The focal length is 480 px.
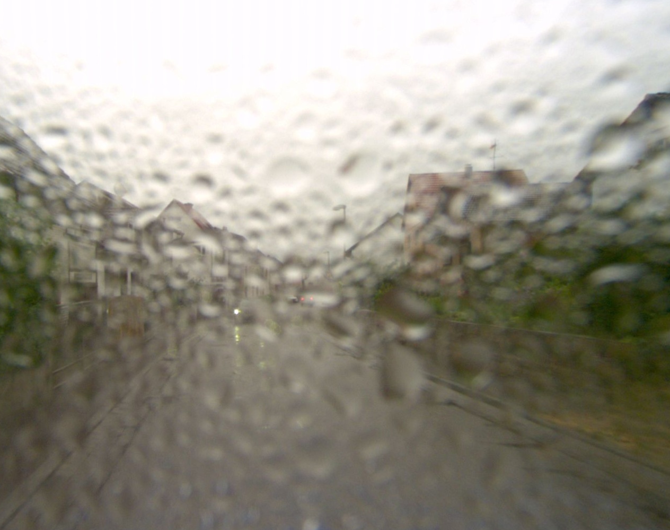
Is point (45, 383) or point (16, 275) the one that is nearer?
point (16, 275)

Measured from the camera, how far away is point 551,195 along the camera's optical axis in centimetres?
3382

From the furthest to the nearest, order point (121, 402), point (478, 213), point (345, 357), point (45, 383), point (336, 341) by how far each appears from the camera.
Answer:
1. point (478, 213)
2. point (336, 341)
3. point (345, 357)
4. point (121, 402)
5. point (45, 383)

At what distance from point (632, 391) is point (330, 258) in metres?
46.6

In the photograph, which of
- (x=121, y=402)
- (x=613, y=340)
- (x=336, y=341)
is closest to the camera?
(x=121, y=402)

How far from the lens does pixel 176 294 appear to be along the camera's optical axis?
24.0 meters

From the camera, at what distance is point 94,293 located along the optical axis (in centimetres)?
1754

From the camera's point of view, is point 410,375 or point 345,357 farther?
point 345,357

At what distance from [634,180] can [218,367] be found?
56.0 ft

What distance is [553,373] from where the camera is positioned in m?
8.73

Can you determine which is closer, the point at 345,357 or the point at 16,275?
the point at 16,275

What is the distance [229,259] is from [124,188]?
25.0 m

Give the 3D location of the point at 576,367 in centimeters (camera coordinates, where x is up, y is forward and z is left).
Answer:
(-158, 828, -346)

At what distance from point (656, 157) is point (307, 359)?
14679 mm

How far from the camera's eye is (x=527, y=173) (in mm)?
49518

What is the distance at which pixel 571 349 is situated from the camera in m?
8.51

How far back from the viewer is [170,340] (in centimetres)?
1702

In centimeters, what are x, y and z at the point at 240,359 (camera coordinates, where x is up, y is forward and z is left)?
(-253, 1252, 259)

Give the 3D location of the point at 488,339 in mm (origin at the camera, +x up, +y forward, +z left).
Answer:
(-1539, 10763, -2921)

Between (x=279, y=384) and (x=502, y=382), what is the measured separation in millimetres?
4219

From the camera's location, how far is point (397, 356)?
44.9 ft

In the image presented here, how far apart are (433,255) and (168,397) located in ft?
128

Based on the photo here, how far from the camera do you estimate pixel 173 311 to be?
2237 cm
